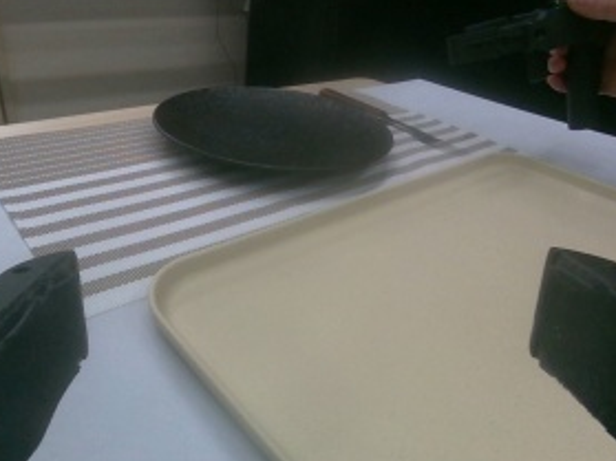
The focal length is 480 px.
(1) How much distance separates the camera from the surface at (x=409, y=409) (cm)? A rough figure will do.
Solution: 20
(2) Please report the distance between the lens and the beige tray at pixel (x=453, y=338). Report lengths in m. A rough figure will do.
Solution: 0.24
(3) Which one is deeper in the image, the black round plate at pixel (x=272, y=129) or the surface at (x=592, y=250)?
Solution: black round plate at pixel (x=272, y=129)
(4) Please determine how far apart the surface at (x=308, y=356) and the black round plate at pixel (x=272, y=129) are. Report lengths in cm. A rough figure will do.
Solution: 28
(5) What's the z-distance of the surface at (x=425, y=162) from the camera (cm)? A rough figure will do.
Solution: 45
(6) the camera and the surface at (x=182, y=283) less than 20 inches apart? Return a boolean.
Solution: true
